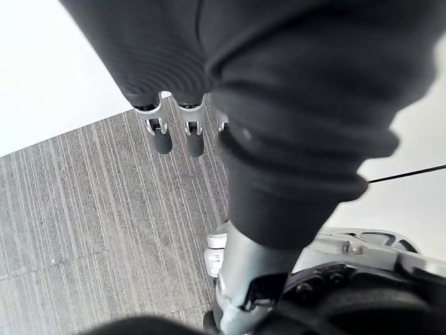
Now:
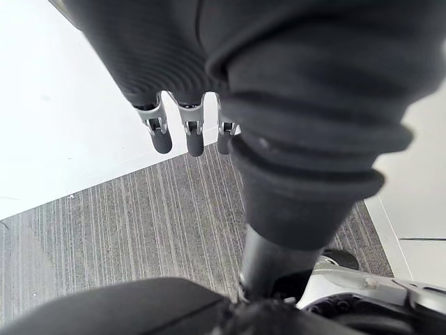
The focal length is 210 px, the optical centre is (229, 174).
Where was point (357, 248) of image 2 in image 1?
hidden
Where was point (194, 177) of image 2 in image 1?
[137, 140]
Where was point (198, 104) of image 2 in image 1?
on the gripper
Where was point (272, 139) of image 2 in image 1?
on the gripper
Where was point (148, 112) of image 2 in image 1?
on the gripper
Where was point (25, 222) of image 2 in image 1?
out of view
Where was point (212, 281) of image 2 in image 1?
[159, 244]
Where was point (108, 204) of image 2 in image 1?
[37, 171]
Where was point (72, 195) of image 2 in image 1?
out of view
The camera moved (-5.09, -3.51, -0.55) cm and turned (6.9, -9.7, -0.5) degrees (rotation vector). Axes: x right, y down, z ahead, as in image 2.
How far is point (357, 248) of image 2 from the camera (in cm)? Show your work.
Match in image 1: hidden, so can't triangulate
Estimated depth ≈ 55.6 cm
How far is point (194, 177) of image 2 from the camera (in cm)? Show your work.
Match in image 1: (137, 140)
Lens distortion: small
Without the rotation = (137, 140) rotated by (-6.9, 9.7, 0.5) degrees = (178, 166)
Parallax in x = 178 − 194 = -16 px
Pixels from centre = 178 − 229 = -51 px
Depth = (focal length × move right − pixels from centre × move ahead) ÷ parallax = (210 × (-5.09) − (-51) × (-0.55)) ÷ (-16) = (-1068.9 − 28.05) ÷ (-16) = -1096.95 ÷ (-16) = 68.6 cm
